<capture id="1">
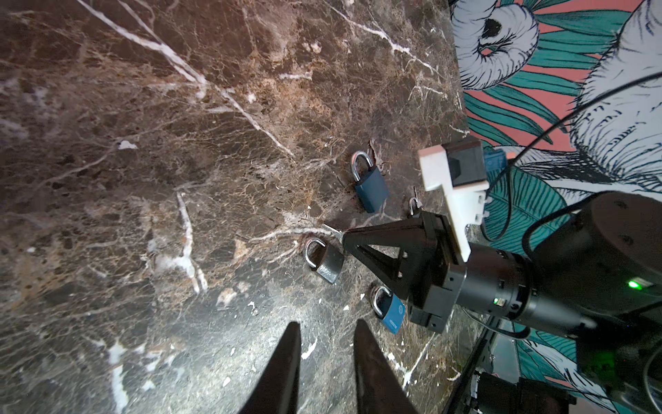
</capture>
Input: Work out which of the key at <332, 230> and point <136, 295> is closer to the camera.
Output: point <136, 295>
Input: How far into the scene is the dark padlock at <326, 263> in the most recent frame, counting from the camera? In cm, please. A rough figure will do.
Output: 24
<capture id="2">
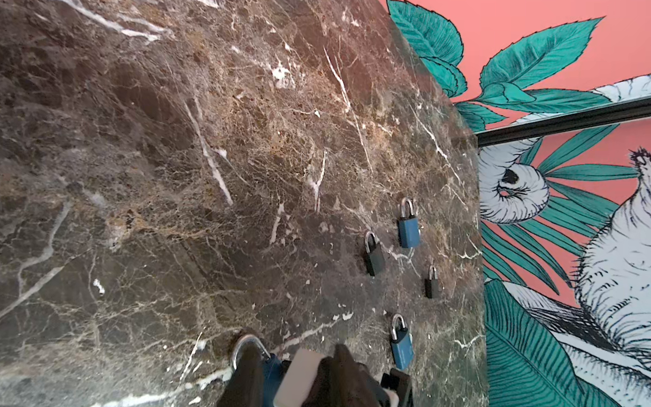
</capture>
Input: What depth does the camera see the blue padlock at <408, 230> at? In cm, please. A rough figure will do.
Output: 49
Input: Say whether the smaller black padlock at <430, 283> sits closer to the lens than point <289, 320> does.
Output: nope
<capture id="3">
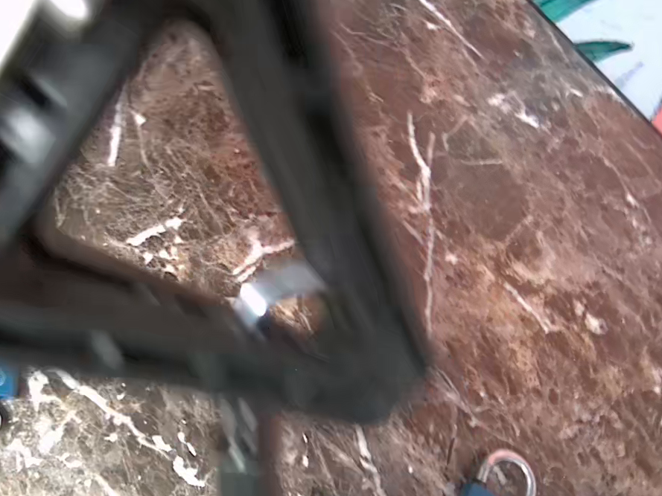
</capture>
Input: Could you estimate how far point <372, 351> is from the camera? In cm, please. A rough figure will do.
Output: 7
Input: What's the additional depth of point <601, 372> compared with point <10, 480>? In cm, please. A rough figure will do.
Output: 16
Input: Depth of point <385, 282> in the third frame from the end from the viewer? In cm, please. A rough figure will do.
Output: 23
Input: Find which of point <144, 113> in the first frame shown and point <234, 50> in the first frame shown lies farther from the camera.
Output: point <234, 50> in the first frame shown
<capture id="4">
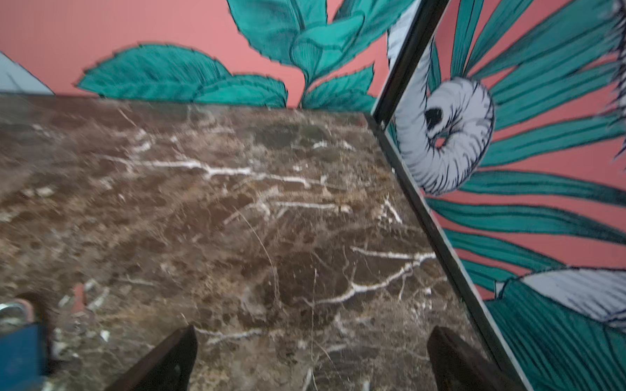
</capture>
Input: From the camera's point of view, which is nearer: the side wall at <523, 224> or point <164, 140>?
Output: side wall at <523, 224>
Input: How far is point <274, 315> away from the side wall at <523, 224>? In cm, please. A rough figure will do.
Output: 30
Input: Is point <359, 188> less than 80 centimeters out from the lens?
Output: yep
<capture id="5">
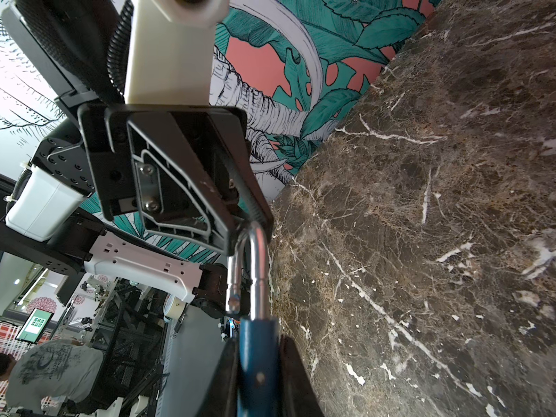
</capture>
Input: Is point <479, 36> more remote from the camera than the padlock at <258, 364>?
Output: yep
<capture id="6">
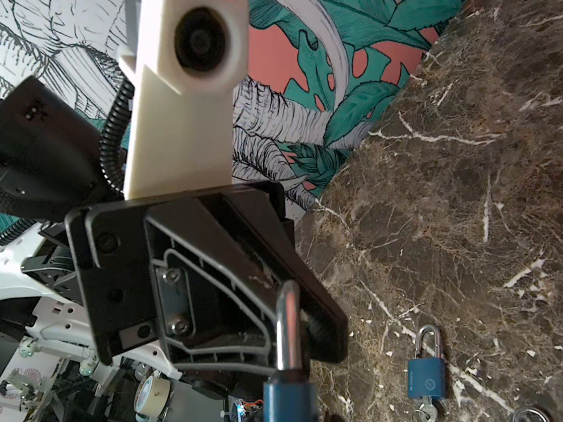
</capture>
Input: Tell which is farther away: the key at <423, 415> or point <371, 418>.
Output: point <371, 418>
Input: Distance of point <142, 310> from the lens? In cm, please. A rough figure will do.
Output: 15
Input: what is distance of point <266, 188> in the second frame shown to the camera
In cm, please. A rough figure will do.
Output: 29
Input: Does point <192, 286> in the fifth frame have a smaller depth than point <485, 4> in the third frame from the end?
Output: nope
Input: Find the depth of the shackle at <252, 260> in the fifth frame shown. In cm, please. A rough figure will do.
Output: 9
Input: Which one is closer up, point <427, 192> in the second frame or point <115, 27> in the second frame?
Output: point <115, 27> in the second frame
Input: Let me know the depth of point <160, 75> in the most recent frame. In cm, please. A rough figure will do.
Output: 12
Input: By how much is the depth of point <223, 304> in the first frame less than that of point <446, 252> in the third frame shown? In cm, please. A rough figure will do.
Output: 21
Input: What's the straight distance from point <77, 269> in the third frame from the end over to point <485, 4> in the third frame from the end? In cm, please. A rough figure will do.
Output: 55
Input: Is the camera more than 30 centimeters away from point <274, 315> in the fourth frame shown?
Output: nope
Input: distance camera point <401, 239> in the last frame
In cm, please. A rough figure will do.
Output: 46
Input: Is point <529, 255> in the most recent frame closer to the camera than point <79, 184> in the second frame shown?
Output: nope
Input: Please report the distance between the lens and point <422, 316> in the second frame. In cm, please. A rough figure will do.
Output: 53
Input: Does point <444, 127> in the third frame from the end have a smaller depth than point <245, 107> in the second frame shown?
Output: nope
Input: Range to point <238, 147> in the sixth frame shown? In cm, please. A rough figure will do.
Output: 70
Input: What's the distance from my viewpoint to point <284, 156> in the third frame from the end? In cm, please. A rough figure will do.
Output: 36
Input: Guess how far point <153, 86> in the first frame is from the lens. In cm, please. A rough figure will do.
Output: 16
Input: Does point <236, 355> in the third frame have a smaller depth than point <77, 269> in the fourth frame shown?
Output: yep
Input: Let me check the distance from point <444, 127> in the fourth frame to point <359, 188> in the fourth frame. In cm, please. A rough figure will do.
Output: 18
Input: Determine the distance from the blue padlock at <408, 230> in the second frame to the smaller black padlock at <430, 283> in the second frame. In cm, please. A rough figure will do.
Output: 11
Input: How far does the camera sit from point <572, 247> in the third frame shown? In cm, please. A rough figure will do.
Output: 43
